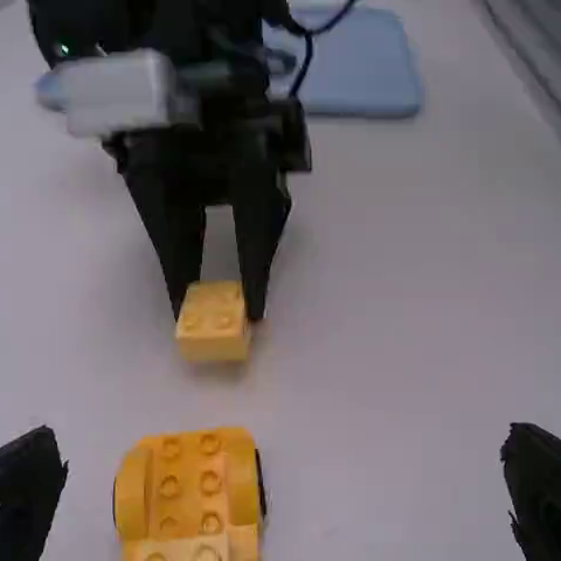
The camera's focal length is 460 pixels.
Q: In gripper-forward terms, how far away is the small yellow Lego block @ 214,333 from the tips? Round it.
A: 11 cm or so.
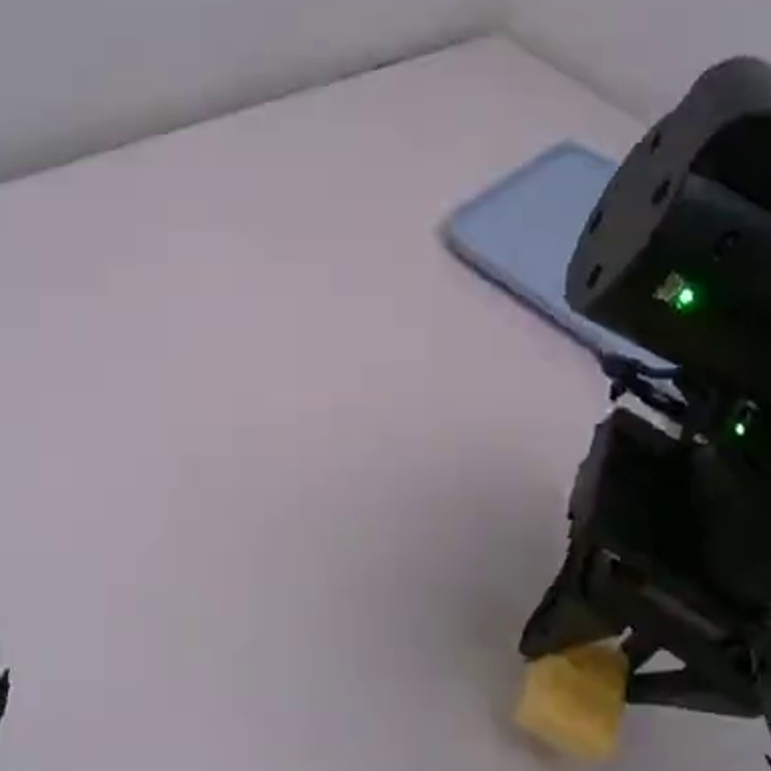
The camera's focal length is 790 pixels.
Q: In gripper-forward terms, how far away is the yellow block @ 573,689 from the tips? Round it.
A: 14 cm or so.
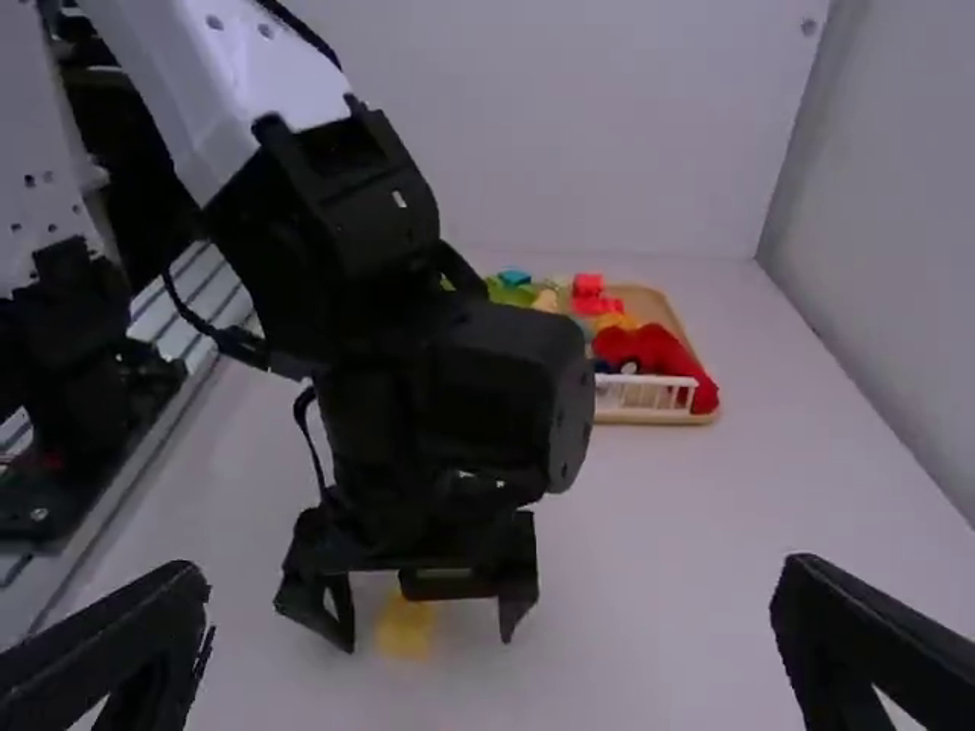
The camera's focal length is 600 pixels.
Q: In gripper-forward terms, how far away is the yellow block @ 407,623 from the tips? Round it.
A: 21 cm or so.
